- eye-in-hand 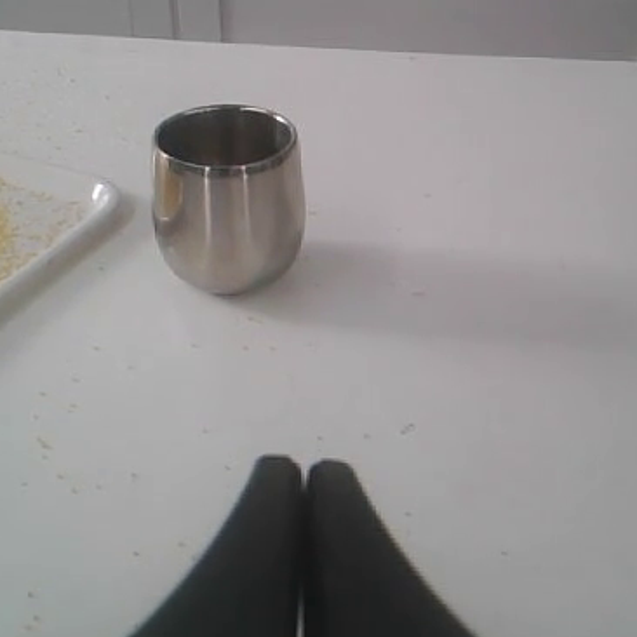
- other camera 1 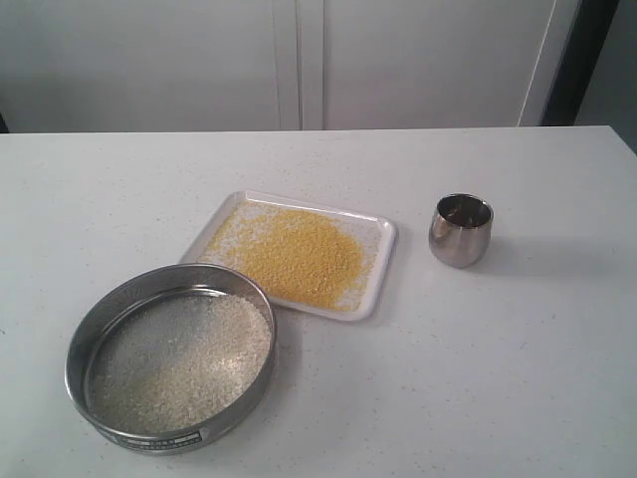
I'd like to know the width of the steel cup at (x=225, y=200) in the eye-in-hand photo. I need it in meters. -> I'd say 0.079 m.
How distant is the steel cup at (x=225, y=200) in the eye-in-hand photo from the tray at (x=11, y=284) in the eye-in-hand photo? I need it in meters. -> Around 0.130 m.
